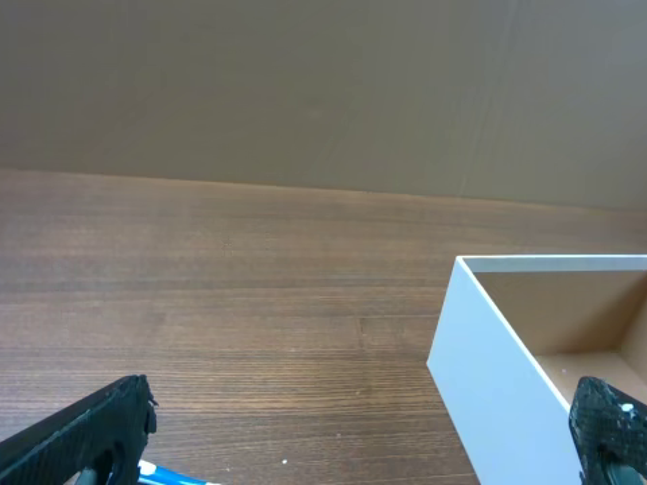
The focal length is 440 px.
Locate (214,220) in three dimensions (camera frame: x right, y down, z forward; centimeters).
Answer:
(-12.5, -2.6, 52.2)

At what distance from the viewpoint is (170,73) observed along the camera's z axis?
0.539m

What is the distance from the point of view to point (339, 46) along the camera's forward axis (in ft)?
1.734

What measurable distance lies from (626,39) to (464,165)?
0.258 m

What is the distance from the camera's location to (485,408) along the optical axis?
0.827 ft

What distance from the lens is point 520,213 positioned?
0.613m

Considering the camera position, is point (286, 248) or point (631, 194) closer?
point (286, 248)

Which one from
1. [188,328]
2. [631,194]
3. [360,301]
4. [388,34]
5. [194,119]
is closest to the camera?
[188,328]

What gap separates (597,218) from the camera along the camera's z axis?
2.043 ft

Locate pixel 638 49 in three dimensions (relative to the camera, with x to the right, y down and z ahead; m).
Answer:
(0.416, -0.256, 0.538)

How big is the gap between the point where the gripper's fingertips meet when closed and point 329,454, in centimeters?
20.2

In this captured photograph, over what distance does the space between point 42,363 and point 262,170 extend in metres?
0.358

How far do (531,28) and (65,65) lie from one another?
56.1 centimetres

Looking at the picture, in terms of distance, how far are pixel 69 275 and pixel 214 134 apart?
25.5cm

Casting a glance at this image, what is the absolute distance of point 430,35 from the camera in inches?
20.65

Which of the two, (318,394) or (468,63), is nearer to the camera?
(318,394)

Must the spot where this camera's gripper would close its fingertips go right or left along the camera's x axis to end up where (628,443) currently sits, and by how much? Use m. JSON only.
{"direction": "right", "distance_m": 0.045}

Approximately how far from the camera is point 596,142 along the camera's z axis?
0.605 metres

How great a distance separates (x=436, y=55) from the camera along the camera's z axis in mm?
537

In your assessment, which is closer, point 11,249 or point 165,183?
point 11,249

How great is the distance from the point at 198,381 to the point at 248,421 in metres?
0.050

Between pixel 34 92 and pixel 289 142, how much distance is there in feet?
0.988

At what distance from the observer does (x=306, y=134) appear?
58.4cm

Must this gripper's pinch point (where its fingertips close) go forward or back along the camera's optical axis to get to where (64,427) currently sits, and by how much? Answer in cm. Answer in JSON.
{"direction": "back", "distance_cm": 2.2}

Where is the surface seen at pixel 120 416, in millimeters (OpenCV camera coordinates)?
(-39, 34, 87)

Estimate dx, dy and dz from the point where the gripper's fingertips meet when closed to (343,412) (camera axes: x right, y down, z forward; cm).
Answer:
(0.6, 8.3, 20.4)

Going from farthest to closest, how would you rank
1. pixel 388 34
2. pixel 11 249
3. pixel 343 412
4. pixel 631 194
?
pixel 631 194
pixel 388 34
pixel 11 249
pixel 343 412
